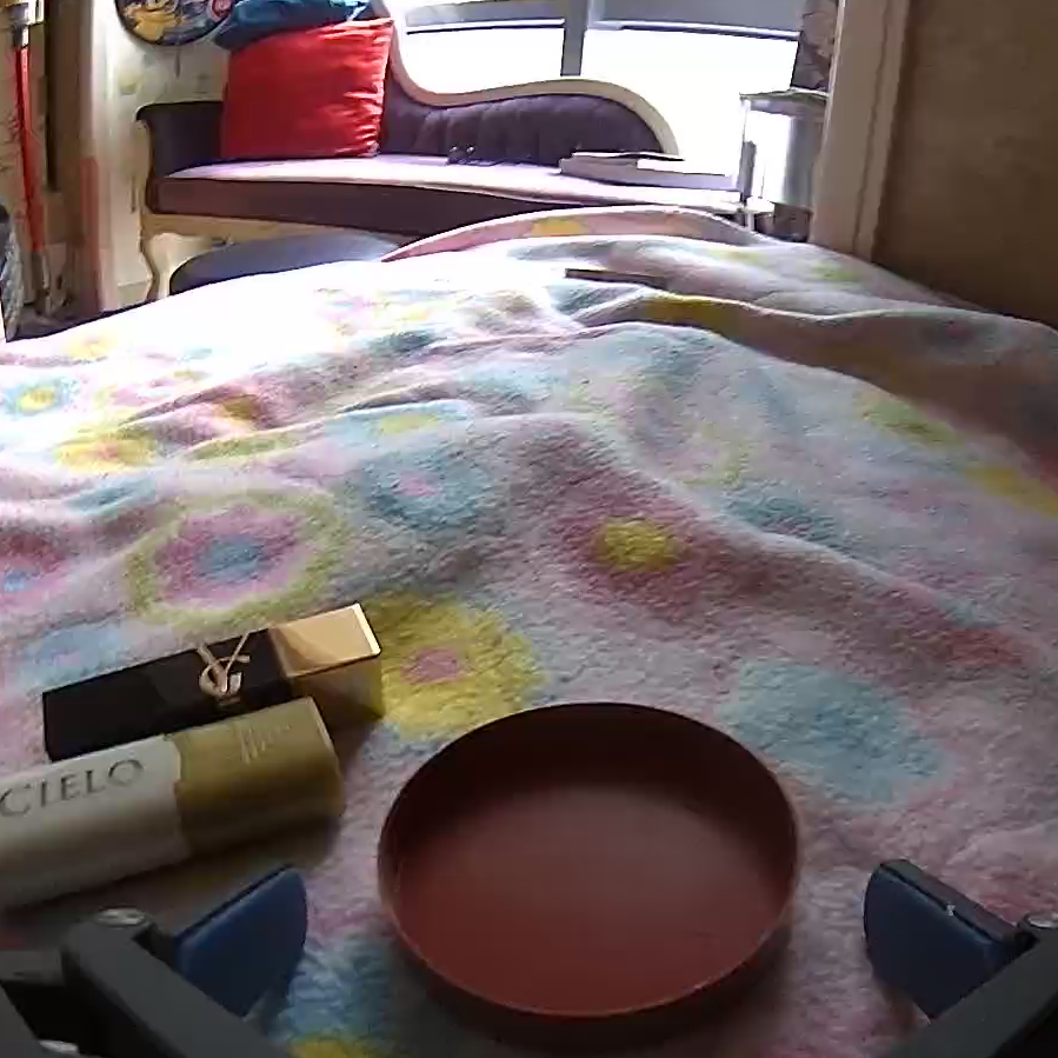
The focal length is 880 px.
**Question:** Is the shallow red round dish seen at 592,871 sitting left or right of the red cushion seen at 305,90 in the photo?
**Answer:** right

**Question:** For the red cushion seen at 305,90 to reach the shallow red round dish seen at 592,871, which vertical direction in the image does it need to move?
**Answer:** down

**Question:** width of the shallow red round dish seen at 592,871 more than 0.2 m? Write 1 for yes and 0 for no.
**Answer:** 0

**Question:** The shallow red round dish seen at 592,871 is the goal; which way does the red cushion seen at 305,90 move relative to the camera: farther or closer?
**Answer:** closer

